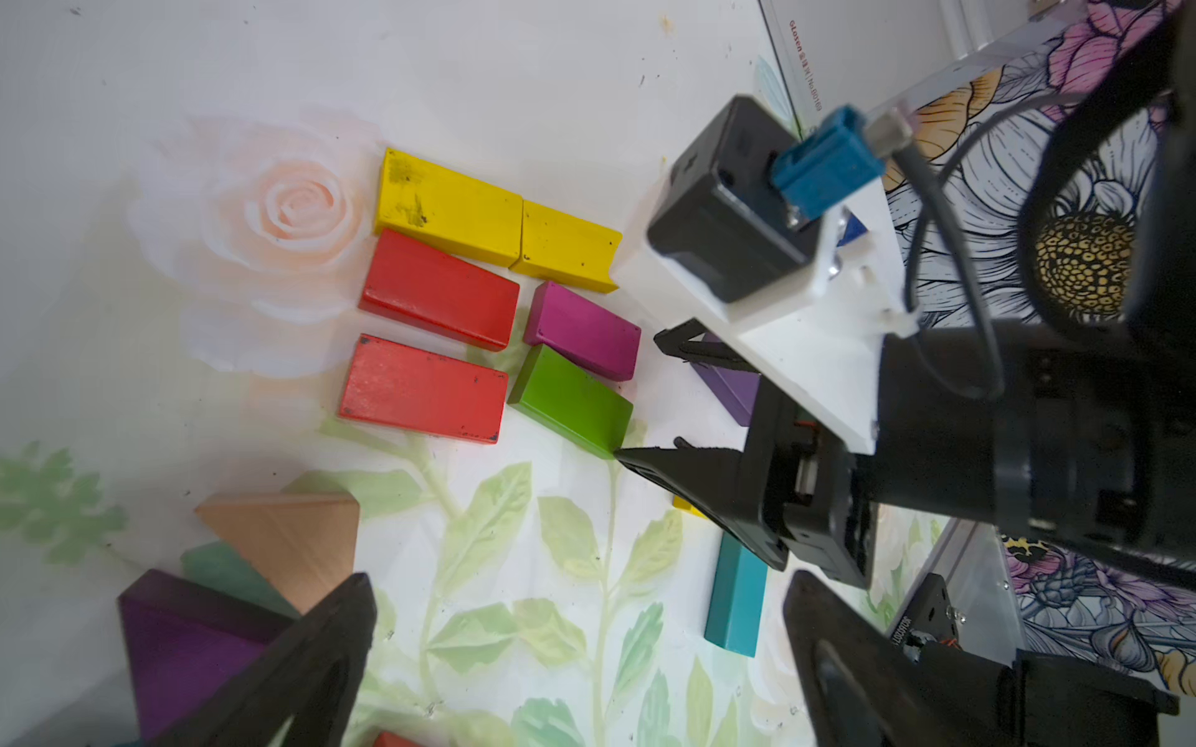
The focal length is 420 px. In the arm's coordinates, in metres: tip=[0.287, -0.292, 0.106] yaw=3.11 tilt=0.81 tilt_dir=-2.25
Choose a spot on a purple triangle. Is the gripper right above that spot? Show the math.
Purple triangle: at (197, 634)
Where the gripper would land: (459, 517)
Offset right in the picture ≈ -0.078 m
Offset up in the picture ≈ -0.015 m
Picture right, in the arm's axes = (cos(yaw), sin(yaw)) = (cos(3.11), sin(3.11)) = (-1.000, 0.032)
Picture up, in the arm's axes = (-sin(yaw), cos(yaw)) = (-0.032, -1.000)
Move = offset right × picture right + offset up × picture up = -0.078 × (-1.000, 0.032) + (-0.015) × (-0.032, -1.000) = (0.078, 0.013) m
New position = tip + move = (0.287, -0.292) + (0.078, 0.013) = (0.365, -0.279) m
Length of the move = √(0.078² + 0.013²) = 0.079 m
Lined up (within 0.02 m)? 0.079 ≥ 0.02, so no
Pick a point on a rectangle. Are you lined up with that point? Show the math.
Rectangle: at (413, 390)
Where the gripper would land: (459, 517)
Offset right in the picture ≈ -0.024 m
Offset up in the picture ≈ 0.050 m
Picture right, in the arm's axes = (cos(yaw), sin(yaw)) = (cos(3.11), sin(3.11)) = (-1.000, 0.032)
Picture up, in the arm's axes = (-sin(yaw), cos(yaw)) = (-0.032, -1.000)
Move = offset right × picture right + offset up × picture up = -0.024 × (-1.000, 0.032) + 0.050 × (-0.032, -1.000) = (0.022, -0.051) m
New position = tip + move = (0.287, -0.292) + (0.022, -0.051) = (0.309, -0.343) m
Length of the move = √(0.022² + (-0.051)²) = 0.056 m
Lined up (within 0.02 m)? 0.056 ≥ 0.02, so no
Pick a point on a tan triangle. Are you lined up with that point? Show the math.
Tan triangle: at (288, 533)
Where the gripper would land: (459, 517)
Offset right in the picture ≈ -0.059 m
Offset up in the picture ≈ 0.007 m (measured parallel to the ground, though from here the point appears below the landing spot)
Picture right, in the arm's axes = (cos(yaw), sin(yaw)) = (cos(3.11), sin(3.11)) = (-1.000, 0.032)
Picture up, in the arm's axes = (-sin(yaw), cos(yaw)) = (-0.032, -1.000)
Move = offset right × picture right + offset up × picture up = -0.059 × (-1.000, 0.032) + 0.007 × (-0.032, -1.000) = (0.059, -0.009) m
New position = tip + move = (0.287, -0.292) + (0.059, -0.009) = (0.346, -0.301) m
Length of the move = √(0.059² + (-0.009)²) = 0.060 m
Lined up (within 0.02 m)? 0.060 ≥ 0.02, so no
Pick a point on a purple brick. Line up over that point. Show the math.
Purple brick: at (592, 335)
Where the gripper would land: (459, 517)
Offset right in the picture ≈ 0.060 m
Offset up in the picture ≈ 0.079 m
Picture right, in the arm's axes = (cos(yaw), sin(yaw)) = (cos(3.11), sin(3.11)) = (-1.000, 0.032)
Picture up, in the arm's axes = (-sin(yaw), cos(yaw)) = (-0.032, -1.000)
Move = offset right × picture right + offset up × picture up = 0.060 × (-1.000, 0.032) + 0.079 × (-0.032, -1.000) = (-0.063, -0.077) m
New position = tip + move = (0.287, -0.292) + (-0.063, -0.077) = (0.224, -0.369) m
Length of the move = √((-0.063)² + (-0.077)²) = 0.099 m
Already lined up (within 0.02 m)? 0.099 ≥ 0.02, so no
